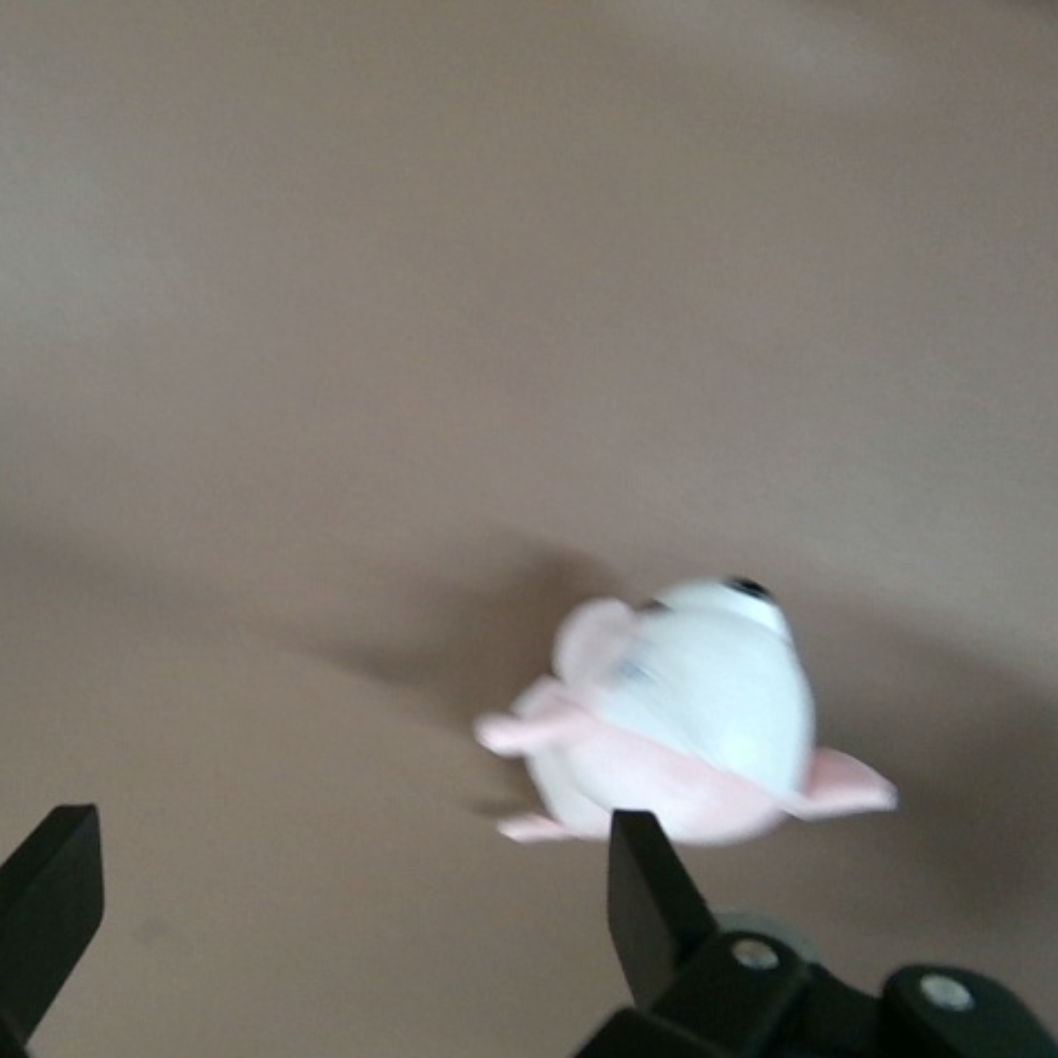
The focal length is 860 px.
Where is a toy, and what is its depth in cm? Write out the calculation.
Location: (672, 712)
Edges: (650, 602), (703, 843)
Apparent span = √((703 - 650)² + (843 - 602)²) = 247 px
Physical span ≈ 9.8 cm
Depth = focal length · physical span / apparent span = 860 · 9.8 / 247 = 34.1 cm
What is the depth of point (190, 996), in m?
0.500
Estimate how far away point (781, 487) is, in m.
0.477
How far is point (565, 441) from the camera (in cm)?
47.5
